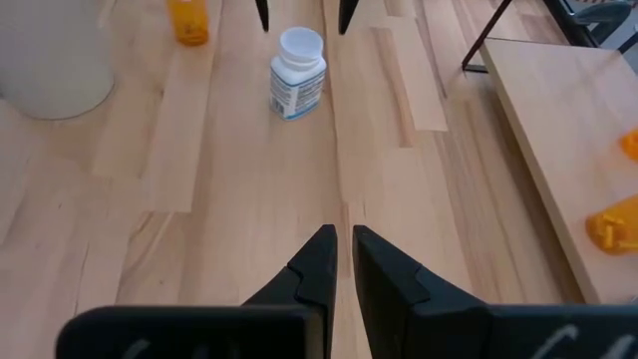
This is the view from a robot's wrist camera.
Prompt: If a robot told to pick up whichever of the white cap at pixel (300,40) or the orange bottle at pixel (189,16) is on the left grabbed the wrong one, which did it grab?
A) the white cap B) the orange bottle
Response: A)

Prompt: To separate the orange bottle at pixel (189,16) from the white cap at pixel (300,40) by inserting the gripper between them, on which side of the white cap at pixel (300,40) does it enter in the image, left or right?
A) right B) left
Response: B)

